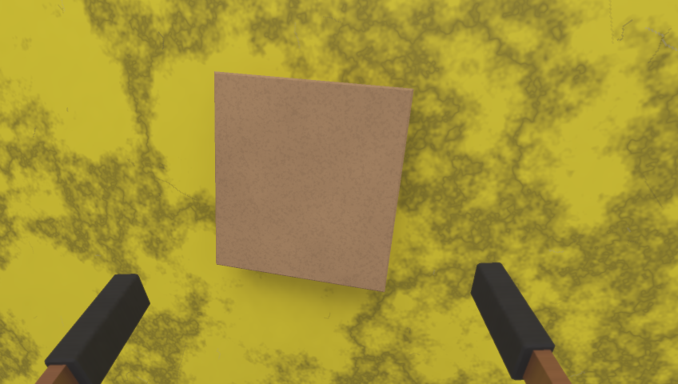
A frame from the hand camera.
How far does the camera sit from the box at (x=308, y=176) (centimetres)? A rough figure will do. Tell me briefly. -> The box at (x=308, y=176) sits about 14 cm away.
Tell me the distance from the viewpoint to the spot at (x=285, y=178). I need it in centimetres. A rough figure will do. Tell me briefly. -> Around 14 cm.
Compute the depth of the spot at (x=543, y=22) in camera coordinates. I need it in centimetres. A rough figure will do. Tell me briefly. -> The depth is 13 cm.
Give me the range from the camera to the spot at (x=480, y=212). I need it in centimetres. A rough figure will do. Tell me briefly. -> Approximately 16 cm.
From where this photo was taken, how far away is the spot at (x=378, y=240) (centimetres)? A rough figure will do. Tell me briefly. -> Around 14 cm.
